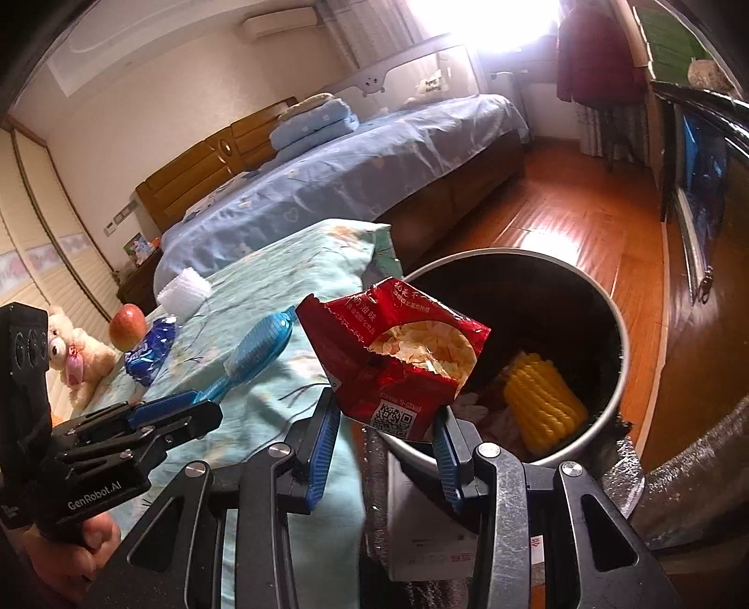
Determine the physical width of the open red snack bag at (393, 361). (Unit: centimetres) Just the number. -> 7.0
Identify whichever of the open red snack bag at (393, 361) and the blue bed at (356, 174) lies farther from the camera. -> blue bed
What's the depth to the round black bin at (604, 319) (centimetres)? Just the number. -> 16.7
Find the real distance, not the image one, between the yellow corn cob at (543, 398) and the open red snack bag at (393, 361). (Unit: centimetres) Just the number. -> 14.6
